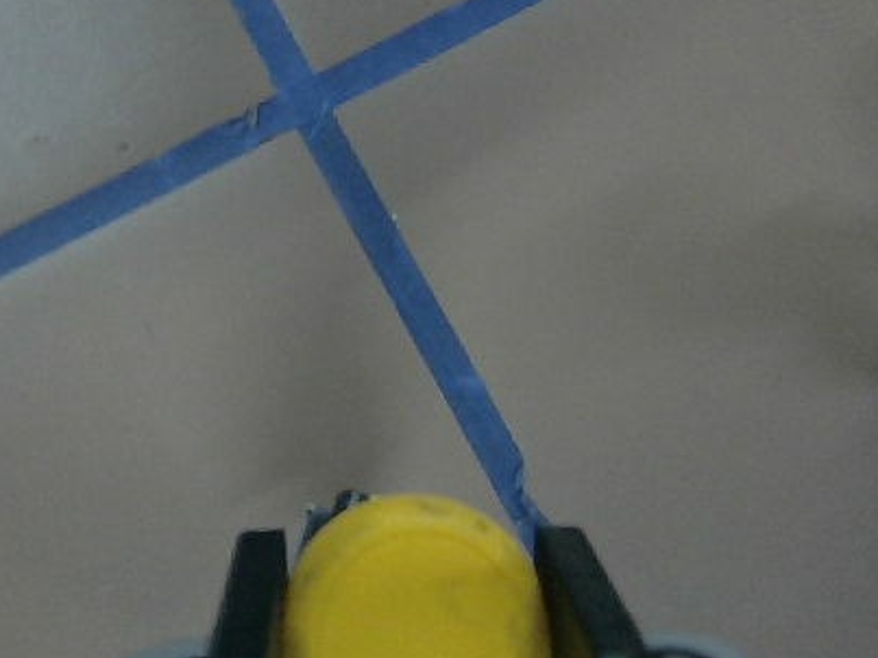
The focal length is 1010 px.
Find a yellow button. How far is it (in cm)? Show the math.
Location: (419, 652)
Edge pixels: (286, 623), (543, 623)
Span in pixels = 543 - 286 = 257 px
True span ~ 3.6 cm
Depth = focal length * true span / span in pixels = 1010 * 3.6 / 257 = 14.1 cm
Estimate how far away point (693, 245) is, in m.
0.252
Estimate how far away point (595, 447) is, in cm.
24.7
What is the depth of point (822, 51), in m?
0.258
